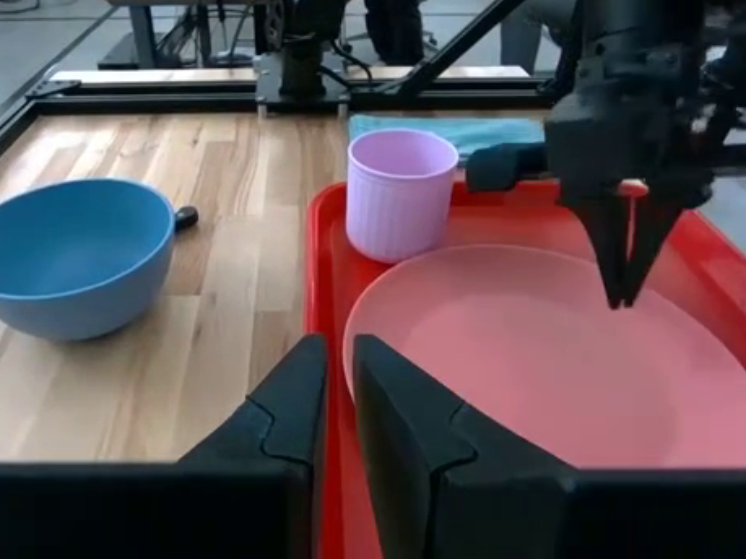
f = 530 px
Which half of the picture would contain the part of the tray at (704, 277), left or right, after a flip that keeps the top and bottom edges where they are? Left
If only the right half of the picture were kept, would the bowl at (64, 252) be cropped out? Yes
